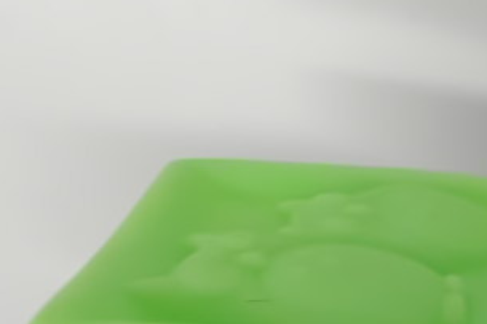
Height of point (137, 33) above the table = 0 millimetres
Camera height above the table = 207 millimetres
